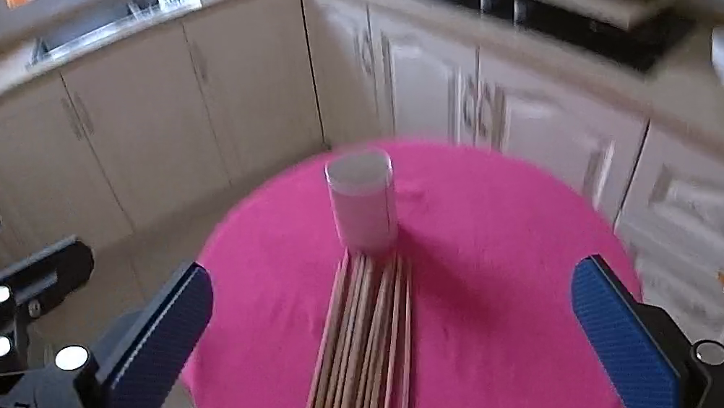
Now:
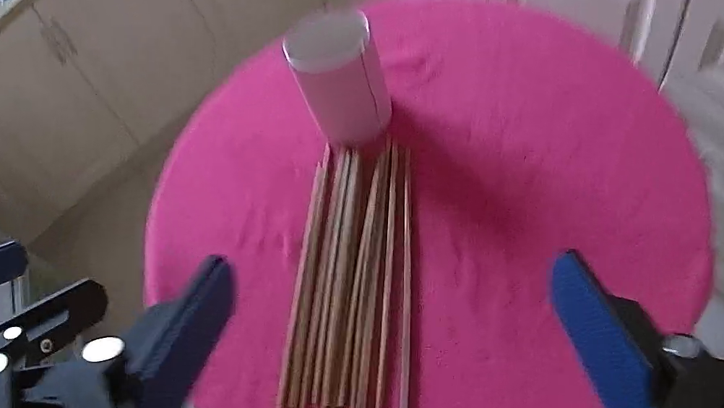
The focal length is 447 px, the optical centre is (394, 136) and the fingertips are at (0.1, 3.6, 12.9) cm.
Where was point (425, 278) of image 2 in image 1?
[421, 351]
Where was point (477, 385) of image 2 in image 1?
out of view
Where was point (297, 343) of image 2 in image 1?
[318, 394]
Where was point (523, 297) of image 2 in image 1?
[496, 366]
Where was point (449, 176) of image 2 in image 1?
[441, 281]
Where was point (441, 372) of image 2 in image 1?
out of view
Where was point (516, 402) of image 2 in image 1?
out of view
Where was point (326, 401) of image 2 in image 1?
out of view
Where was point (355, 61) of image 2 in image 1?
[381, 191]
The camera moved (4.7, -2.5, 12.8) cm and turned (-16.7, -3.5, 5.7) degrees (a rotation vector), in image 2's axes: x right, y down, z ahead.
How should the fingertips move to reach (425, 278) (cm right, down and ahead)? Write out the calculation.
Same point in image 1: (421, 351)
Lens distortion: too large to triangulate
Estimated depth ~ 33.6 cm
Right of the camera ~ 2.4 cm
Down from the camera ~ 11.0 cm
From the fingertips = (right, down, depth) - fingertips = (2.4, 11.0, 33.6) - (0.1, 3.6, 12.9) = (2.3, 7.4, 20.7) cm
If I closed now, would that point be between the fingertips? no
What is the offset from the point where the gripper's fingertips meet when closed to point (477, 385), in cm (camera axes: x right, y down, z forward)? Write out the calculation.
Same point in image 1: out of view, so can't triangulate
Estimated depth ~ 27.6 cm
Right of the camera ~ 5.9 cm
Down from the camera ~ 17.5 cm
From the fingertips = (right, down, depth) - fingertips = (5.9, 17.5, 27.6) - (0.1, 3.6, 12.9) = (5.8, 13.9, 14.7) cm
If I closed now, would that point be between the fingertips? no
